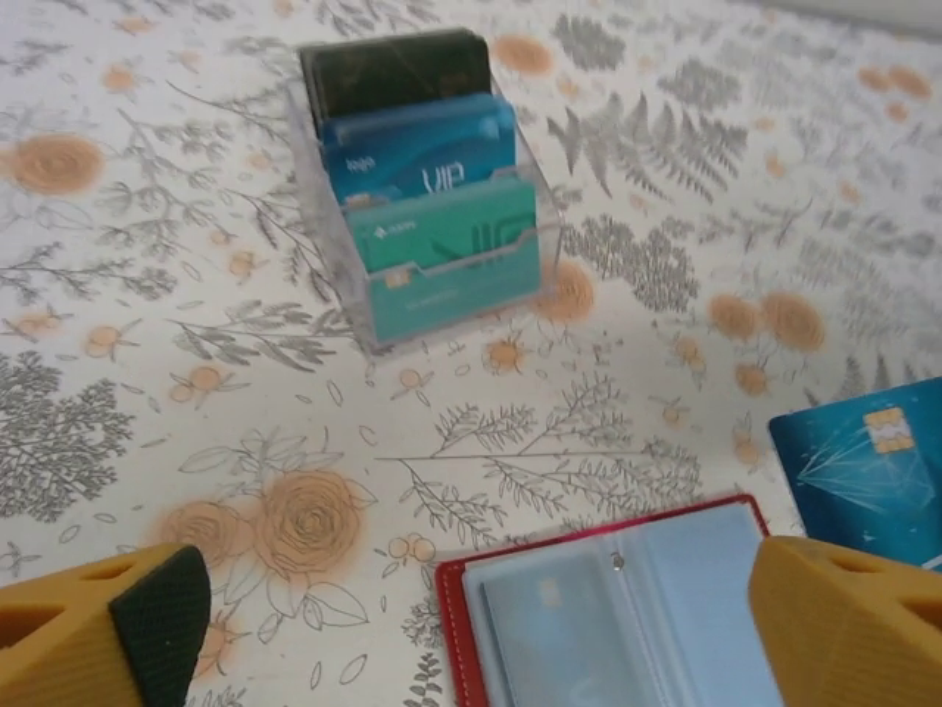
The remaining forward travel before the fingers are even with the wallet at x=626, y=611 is 99 mm.
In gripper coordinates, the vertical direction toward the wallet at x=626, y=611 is down.
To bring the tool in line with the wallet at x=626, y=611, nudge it right.
